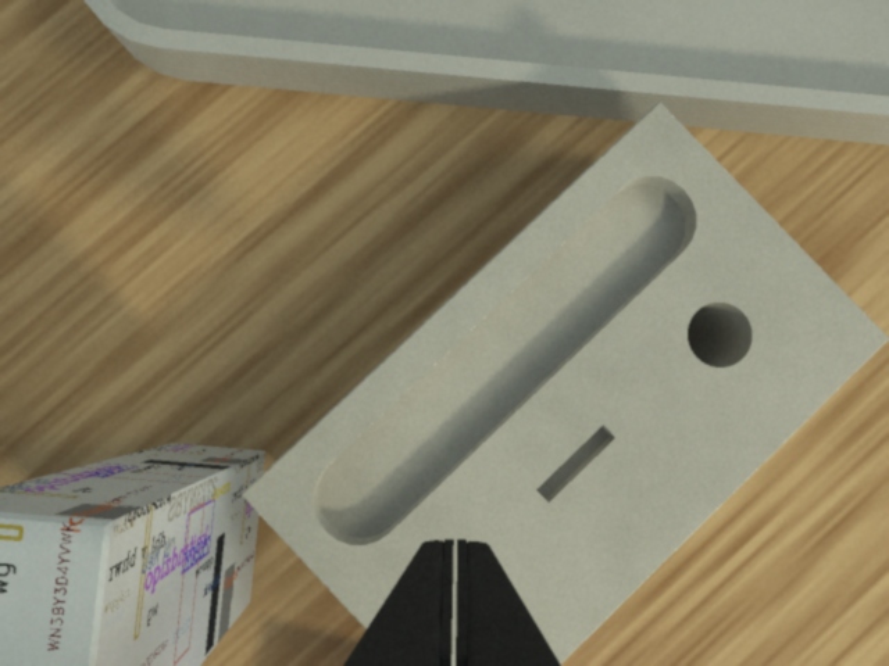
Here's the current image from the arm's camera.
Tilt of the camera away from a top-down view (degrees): 4
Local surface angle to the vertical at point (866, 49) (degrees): 90
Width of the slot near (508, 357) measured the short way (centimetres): 2.2
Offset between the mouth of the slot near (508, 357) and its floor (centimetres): 0.8
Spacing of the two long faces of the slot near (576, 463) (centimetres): 0.4
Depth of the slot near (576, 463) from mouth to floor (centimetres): 0.5
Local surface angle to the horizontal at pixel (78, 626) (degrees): 0
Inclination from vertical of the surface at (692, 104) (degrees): 0
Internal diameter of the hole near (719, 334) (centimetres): 1.7
